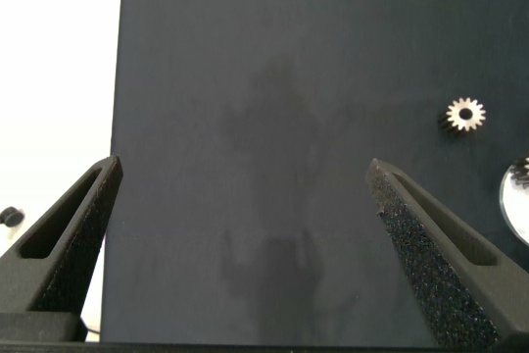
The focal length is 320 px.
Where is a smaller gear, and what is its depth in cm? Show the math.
Position in the image: (463, 118)
Opposite edges: (455, 131), (474, 100)
Size in the image = √((474 − 455)² + (131 − 100)²) = 36 px
Physical size ≈ 4.4 cm
Distance = focal length × physical size / size in the image = 320 × 4.4 / 36 = 39.1 cm
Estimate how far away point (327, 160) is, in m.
0.438
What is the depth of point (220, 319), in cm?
43.3
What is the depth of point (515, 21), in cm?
41.9
